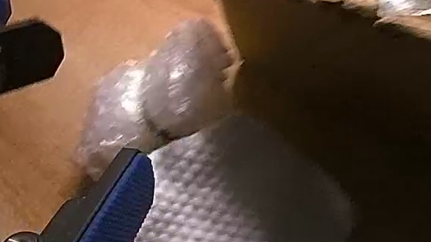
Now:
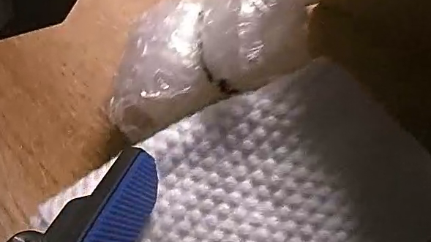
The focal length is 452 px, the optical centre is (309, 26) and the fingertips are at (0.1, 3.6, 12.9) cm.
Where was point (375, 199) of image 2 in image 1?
[289, 217]
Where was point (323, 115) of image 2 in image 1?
[243, 153]
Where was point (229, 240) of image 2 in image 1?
out of view
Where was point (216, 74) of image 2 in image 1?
[157, 125]
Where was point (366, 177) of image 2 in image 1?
[281, 200]
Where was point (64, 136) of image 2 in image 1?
[43, 180]
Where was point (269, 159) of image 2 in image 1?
[205, 188]
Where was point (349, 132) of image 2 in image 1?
[265, 166]
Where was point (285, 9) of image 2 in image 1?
[205, 73]
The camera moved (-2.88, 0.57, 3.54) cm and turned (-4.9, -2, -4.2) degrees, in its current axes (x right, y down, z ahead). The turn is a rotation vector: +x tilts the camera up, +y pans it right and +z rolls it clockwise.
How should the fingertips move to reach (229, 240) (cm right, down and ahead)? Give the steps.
Match in image 1: out of view, so can't triangulate
Depth by eye ≈ 11.3 cm
Right of the camera ≈ -2.2 cm
Down from the camera ≈ 5.9 cm
From the fingertips = (right, down, depth) - fingertips = (-2.2, 5.9, 11.3) - (0.1, 3.6, 12.9) = (-2.3, 2.3, -1.6) cm
Would the fingertips close on that exact spot? maybe
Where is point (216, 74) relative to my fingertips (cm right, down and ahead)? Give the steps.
Match in image 1: (157, 125)
Lens distortion: too large to triangulate
Depth by eye ≈ 12.9 cm
Right of the camera = (x - centre x) · depth / focal length = (216 - 309) · 12.9 / 452 = -2.7 cm
Down from the camera = (y - centre y) · depth / focal length = (74 - 26) · 12.9 / 452 = 1.4 cm
From the fingertips = (right, down, depth) - fingertips = (-2.7, 1.4, 12.9) - (0.1, 3.6, 12.9) = (-2.8, -2.2, 0.0) cm
Would the fingertips close on that exact spot? no
